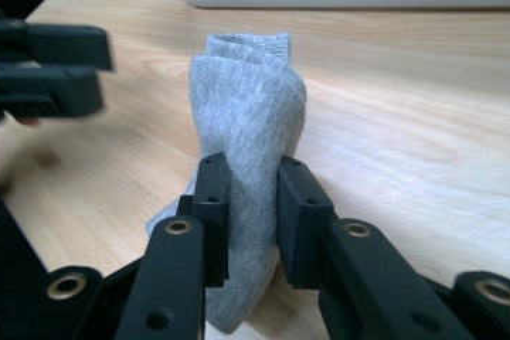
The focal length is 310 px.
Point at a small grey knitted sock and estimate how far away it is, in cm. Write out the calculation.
Location: (247, 91)
Endpoints: (244, 34), (260, 295)
Size in the image = √((260 − 244)² + (295 − 34)²) = 261 px
Real size ≈ 7.7 cm
Distance = focal length × real size ÷ size in the image = 310 × 7.7 ÷ 261 = 9.1 cm
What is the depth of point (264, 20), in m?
0.19
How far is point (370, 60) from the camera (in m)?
0.14
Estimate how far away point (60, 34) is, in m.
0.16
